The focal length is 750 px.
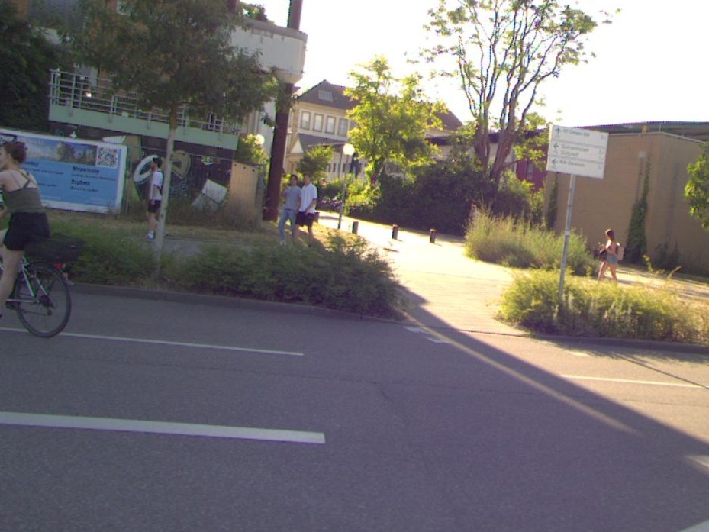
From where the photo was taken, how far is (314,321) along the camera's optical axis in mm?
10888

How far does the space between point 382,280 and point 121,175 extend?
10.8 meters

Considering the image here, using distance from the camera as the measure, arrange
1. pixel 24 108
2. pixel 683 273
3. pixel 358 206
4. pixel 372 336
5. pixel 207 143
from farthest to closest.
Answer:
pixel 358 206 > pixel 683 273 > pixel 24 108 > pixel 207 143 > pixel 372 336

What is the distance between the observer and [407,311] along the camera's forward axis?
502 inches

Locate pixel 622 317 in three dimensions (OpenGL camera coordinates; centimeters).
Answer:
(467, -88, -1264)

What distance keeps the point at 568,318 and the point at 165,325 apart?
21.0 feet

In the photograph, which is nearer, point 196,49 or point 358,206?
point 196,49

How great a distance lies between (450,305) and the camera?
45.3ft

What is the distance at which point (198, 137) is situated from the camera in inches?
864

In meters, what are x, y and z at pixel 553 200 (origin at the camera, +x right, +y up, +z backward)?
(10.23, 3.24, -37.55)

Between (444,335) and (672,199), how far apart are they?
24115 mm

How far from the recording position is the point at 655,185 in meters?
30.9

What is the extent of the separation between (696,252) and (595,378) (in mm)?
26529

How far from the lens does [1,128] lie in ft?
76.6

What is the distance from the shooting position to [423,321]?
12006 mm

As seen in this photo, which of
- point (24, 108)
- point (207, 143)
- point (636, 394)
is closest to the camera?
point (636, 394)

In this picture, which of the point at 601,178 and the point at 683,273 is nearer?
the point at 601,178

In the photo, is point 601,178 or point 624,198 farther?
point 624,198

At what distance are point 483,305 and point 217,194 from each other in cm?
1060

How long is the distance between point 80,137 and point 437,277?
1044 centimetres

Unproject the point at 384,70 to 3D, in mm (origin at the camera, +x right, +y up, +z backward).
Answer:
(2079, 12647, -50636)

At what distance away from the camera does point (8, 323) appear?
783cm

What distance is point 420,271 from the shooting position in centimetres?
1832
